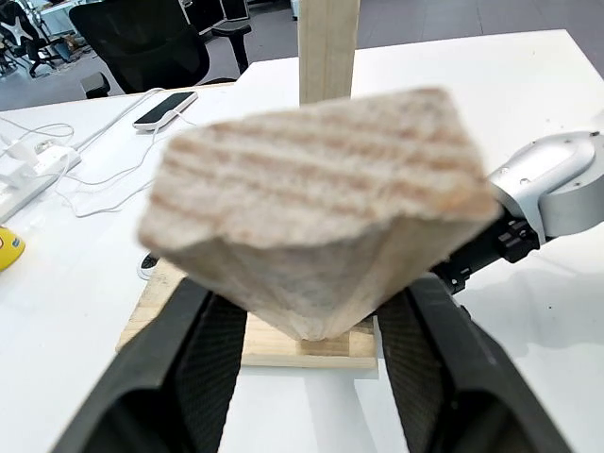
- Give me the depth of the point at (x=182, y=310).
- The camera sees the point at (x=182, y=310) at a depth of 6.2 centimetres.
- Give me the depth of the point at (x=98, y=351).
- The camera sees the point at (x=98, y=351) at a depth of 26.8 centimetres.
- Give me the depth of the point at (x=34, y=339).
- The camera sees the point at (x=34, y=339) at a depth of 28.8 centimetres.
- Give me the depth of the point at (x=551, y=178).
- The camera sees the point at (x=551, y=178) at a depth of 17.2 centimetres.
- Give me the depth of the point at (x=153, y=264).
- The camera sees the point at (x=153, y=264) at a depth of 32.2 centimetres.
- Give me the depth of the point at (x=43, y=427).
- The camera sees the point at (x=43, y=427) at a depth of 23.2 centimetres.
